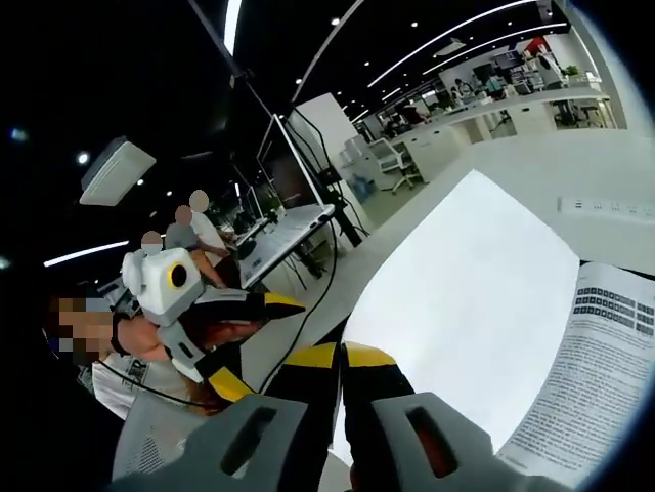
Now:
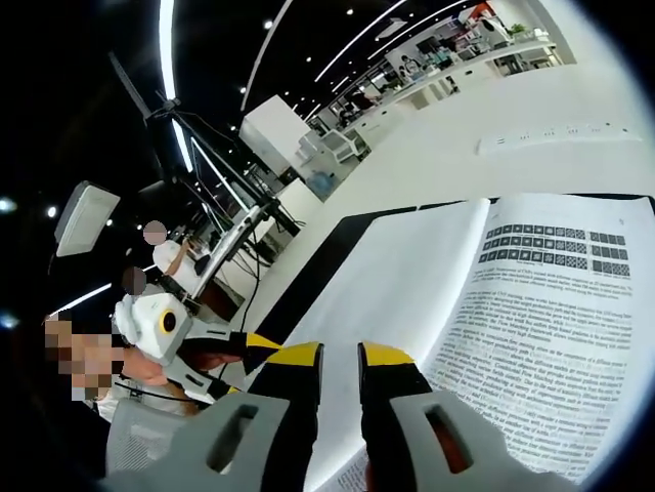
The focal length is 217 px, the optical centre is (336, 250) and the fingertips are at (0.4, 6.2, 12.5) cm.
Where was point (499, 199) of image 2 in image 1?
[586, 262]
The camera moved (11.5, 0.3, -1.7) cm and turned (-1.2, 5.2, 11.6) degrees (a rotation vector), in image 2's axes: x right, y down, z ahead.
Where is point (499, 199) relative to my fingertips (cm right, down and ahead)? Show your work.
In image 1: (586, 262)
Lens distortion: too large to triangulate
Depth by eye ~ 15.3 cm
Right of the camera ~ 15.1 cm
Down from the camera ~ -4.7 cm
From the fingertips = (right, down, depth) - fingertips = (15.1, -4.7, 15.3) - (0.4, 6.2, 12.5) = (14.7, -10.9, 2.8) cm
Between the fingers? no
